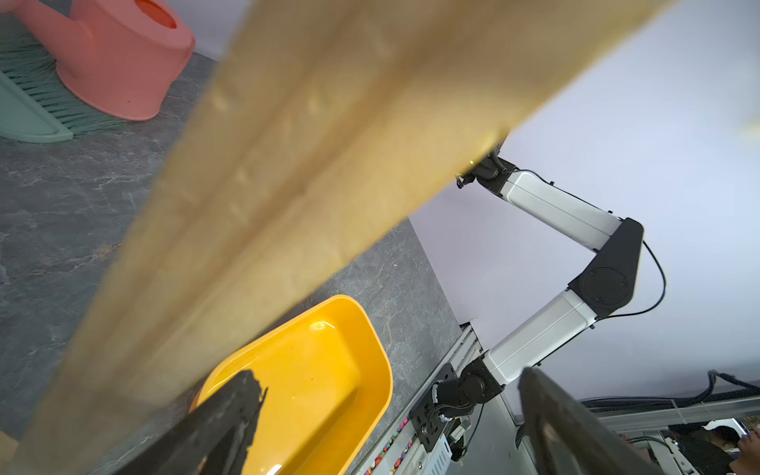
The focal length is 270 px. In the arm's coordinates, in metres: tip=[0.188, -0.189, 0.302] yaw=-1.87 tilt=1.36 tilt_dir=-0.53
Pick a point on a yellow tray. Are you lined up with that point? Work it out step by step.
Yellow tray: pixel (320, 365)
Spot straight below the gripper: (149, 466)
Offset right in the picture ≈ 0.156 m
Offset up in the picture ≈ 0.121 m
Picture right, in the arm's axes = (cos(yaw), sin(yaw)) = (cos(-1.87), sin(-1.87)) = (-0.295, -0.956)
Picture up, in the arm's axes = (-sin(yaw), cos(yaw)) = (0.956, -0.295)
Move = offset right × picture right + offset up × picture up = 0.156 × (-0.295, -0.956) + 0.121 × (0.956, -0.295) = (0.070, -0.185) m
Target = tip + move = (0.188, -0.189) + (0.070, -0.185) = (0.258, -0.374) m
Distance to move = √(0.070² + (-0.185)²) = 0.198 m
Lined up (within 0.02 m)? 0.198 ≥ 0.02, so no
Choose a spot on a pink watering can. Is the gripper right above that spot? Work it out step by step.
Pink watering can: pixel (122, 46)
Spot straight below the gripper: (149, 466)
Offset right in the picture ≈ -0.218 m
Offset up in the picture ≈ 0.304 m
Picture right, in the arm's axes = (cos(yaw), sin(yaw)) = (cos(-1.87), sin(-1.87)) = (-0.295, -0.956)
Picture up, in the arm's axes = (-sin(yaw), cos(yaw)) = (0.956, -0.295)
Move = offset right × picture right + offset up × picture up = -0.218 × (-0.295, -0.956) + 0.304 × (0.956, -0.295) = (0.355, 0.119) m
Target = tip + move = (0.188, -0.189) + (0.355, 0.119) = (0.543, -0.070) m
Distance to move = √(0.355² + 0.119²) = 0.374 m
Lined up (within 0.02 m)? 0.374 ≥ 0.02, so no
